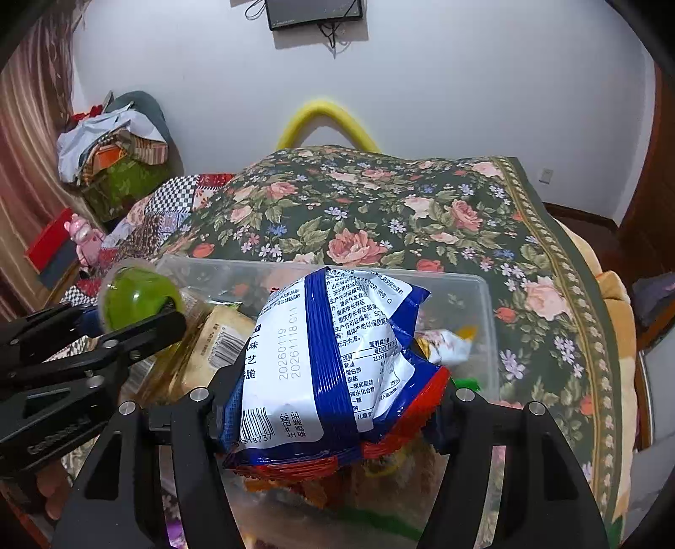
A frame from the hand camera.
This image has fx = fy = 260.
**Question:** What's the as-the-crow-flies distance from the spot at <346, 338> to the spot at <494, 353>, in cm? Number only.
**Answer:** 8.4

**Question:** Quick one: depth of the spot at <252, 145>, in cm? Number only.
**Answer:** 121.8

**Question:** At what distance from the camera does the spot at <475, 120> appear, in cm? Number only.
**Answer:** 93.4

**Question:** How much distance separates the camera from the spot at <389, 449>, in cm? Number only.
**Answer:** 7.5

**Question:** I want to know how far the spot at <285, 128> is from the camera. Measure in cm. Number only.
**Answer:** 113.2

